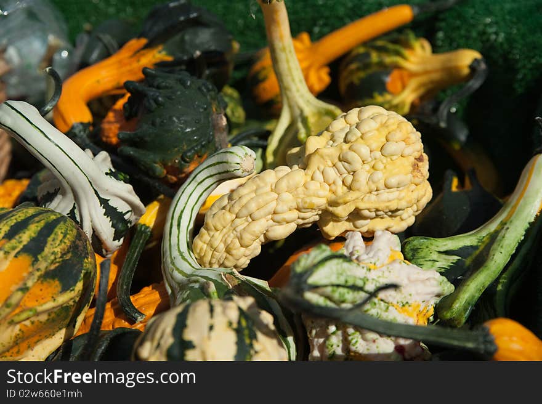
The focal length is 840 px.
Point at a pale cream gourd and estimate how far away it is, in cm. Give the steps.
Location: (324, 188)
Edges: (193, 246), (422, 148)
Apparent size = sqrt((422 - 193)^2 + (246 - 148)^2) = 249 px
Actual size ≈ 16.8 cm
Depth = focal length * actual size / apparent size = 840 * 16.8 / 249 = 56.7 cm
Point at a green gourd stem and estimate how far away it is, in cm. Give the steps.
Location: (397, 329)
Edges: (281, 298), (495, 348)
Apparent size = sqrt((495 - 281)^2 + (348 - 298)^2) = 220 px
Actual size ≈ 12.2 cm
Depth = focal length * actual size / apparent size = 840 * 12.2 / 220 = 46.6 cm
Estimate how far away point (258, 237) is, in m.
0.569
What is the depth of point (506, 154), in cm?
75.1
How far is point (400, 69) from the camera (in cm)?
74.0
